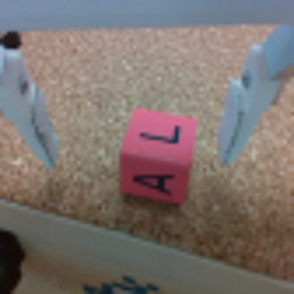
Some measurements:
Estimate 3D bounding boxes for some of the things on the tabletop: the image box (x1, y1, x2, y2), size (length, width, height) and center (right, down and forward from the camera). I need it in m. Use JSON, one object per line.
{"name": "pink letter cube", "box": [119, 108, 196, 203], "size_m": [0.036, 0.034, 0.037], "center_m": [0.006, 0.007, 0.201]}

